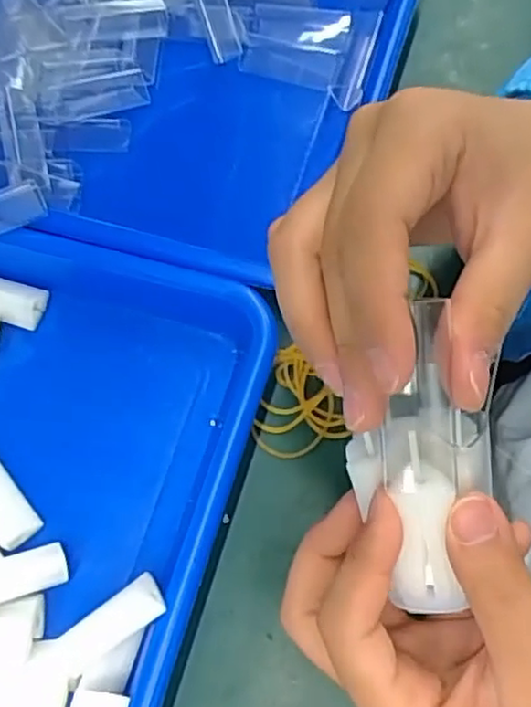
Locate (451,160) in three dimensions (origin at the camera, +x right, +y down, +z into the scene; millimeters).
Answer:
(51, -53, 186)

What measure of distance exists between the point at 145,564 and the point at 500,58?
1.096 ft

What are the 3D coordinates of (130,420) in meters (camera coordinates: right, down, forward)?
(-0.065, 0.033, 0.328)

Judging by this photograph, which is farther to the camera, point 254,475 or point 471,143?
point 254,475

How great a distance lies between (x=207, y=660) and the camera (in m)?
0.28

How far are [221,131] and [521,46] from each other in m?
0.18

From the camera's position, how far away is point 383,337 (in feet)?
0.56

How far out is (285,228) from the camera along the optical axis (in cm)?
20.8

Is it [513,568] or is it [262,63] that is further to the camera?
[262,63]

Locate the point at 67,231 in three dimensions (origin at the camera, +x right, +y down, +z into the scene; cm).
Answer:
(-9.5, -5.9, 33.5)

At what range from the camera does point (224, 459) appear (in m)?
0.30

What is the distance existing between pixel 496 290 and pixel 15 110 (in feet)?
0.95

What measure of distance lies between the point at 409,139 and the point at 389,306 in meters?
0.05

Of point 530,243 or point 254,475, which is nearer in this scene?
point 530,243

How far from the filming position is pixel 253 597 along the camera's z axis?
29.1cm

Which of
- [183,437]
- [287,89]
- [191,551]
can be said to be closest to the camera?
[191,551]

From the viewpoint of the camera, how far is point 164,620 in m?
0.26

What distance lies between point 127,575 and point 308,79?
0.911ft

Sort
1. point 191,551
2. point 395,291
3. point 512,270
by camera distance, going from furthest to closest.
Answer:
1. point 191,551
2. point 512,270
3. point 395,291

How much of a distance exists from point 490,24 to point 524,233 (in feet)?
0.86

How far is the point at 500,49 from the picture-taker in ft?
1.27

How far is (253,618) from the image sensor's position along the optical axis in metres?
0.29

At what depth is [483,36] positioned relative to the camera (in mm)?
393
